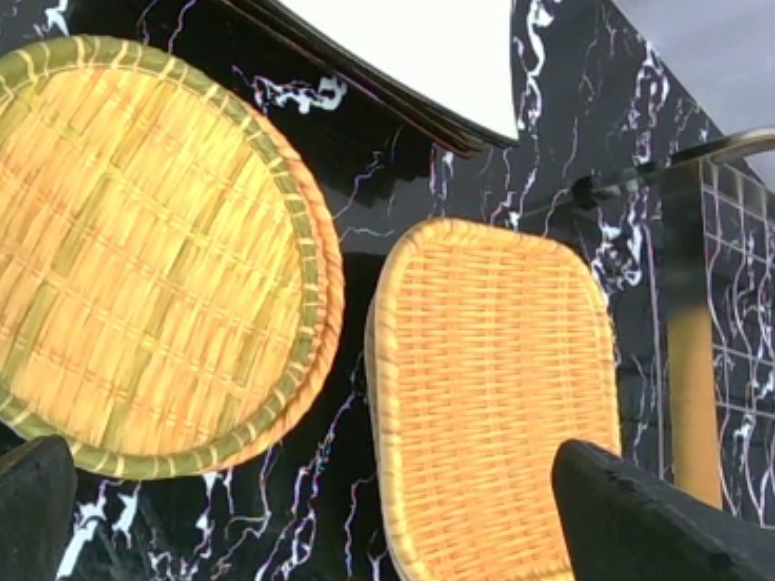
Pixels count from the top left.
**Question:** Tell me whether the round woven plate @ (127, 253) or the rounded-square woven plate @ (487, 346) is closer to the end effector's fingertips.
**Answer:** round woven plate

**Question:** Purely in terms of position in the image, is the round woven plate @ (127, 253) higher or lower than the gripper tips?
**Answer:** higher

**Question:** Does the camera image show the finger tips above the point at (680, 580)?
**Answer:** yes

